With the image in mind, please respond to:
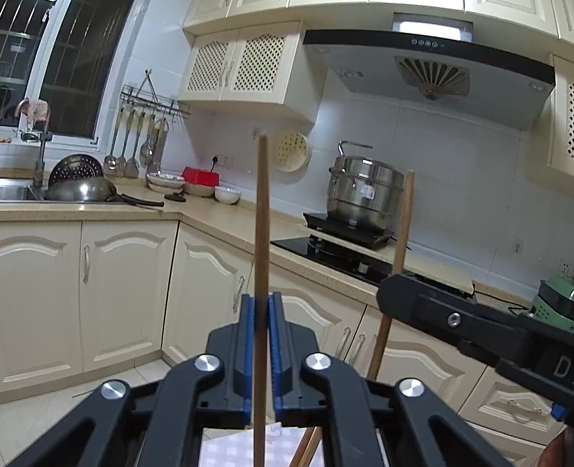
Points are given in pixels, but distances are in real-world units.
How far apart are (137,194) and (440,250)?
1.385 m

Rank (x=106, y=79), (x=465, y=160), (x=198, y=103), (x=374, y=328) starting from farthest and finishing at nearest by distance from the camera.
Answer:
1. (x=198, y=103)
2. (x=106, y=79)
3. (x=465, y=160)
4. (x=374, y=328)

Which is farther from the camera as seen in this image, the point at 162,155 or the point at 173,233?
the point at 162,155

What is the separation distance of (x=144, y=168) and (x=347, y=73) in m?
1.184

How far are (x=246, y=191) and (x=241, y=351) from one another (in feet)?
5.505

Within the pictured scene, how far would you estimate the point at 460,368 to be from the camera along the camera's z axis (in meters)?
0.667

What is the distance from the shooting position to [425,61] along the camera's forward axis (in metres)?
0.864

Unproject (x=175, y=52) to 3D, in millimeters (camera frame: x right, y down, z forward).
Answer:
(-626, -1056, 1440)

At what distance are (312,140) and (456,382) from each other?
1.265m

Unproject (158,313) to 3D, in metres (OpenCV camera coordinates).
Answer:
(-0.575, 0.366, 1.245)

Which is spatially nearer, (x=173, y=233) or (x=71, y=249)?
(x=71, y=249)

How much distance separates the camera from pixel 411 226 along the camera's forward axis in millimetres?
1282

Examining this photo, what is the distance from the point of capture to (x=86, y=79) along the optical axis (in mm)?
1149

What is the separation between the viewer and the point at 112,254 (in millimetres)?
960

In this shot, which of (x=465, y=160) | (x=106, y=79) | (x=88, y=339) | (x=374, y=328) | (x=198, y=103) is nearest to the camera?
(x=374, y=328)

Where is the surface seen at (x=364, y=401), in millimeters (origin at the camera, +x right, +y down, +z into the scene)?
(19, 40, 64)

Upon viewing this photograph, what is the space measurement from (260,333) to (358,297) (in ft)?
2.460

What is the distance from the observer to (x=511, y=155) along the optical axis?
1008 millimetres

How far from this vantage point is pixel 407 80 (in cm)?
104.2

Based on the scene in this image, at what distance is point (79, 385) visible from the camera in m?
0.936

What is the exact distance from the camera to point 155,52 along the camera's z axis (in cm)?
133.8

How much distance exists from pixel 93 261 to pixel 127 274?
0.563 feet
